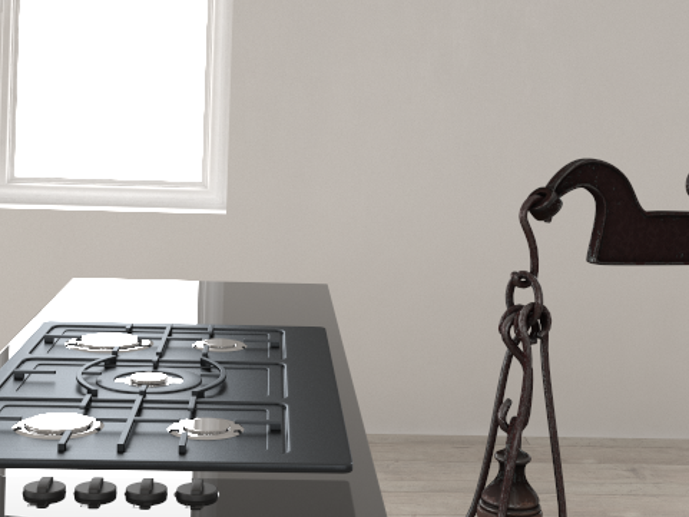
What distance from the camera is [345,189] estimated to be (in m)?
4.86

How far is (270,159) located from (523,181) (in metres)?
0.98

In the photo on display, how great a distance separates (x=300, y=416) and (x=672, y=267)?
11.4ft

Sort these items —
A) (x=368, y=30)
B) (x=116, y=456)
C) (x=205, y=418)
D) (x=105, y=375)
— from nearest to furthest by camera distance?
(x=116, y=456), (x=205, y=418), (x=105, y=375), (x=368, y=30)

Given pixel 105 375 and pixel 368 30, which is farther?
pixel 368 30

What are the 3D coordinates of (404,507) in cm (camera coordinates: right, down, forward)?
(19, 78, 416)

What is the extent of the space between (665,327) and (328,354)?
311 cm

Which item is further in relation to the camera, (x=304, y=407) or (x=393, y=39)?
(x=393, y=39)

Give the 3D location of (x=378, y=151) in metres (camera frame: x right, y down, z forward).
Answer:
(0.13, -0.41, 4.85)

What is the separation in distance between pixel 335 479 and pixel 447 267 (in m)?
3.42

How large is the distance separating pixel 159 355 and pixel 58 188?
299 centimetres

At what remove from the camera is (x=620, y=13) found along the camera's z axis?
482 cm

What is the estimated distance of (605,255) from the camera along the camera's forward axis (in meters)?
0.76

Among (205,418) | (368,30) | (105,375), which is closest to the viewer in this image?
(205,418)

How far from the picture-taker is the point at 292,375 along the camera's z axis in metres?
2.02

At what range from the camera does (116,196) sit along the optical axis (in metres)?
4.99

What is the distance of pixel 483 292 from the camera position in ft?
16.2

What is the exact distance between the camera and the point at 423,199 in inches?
192

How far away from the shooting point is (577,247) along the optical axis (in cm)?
494

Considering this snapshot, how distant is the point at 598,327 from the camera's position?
500 centimetres

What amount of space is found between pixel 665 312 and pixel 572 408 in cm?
52

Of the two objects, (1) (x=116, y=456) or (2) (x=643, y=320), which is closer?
(1) (x=116, y=456)

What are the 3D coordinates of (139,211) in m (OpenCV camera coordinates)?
(-0.78, -0.18, 4.84)
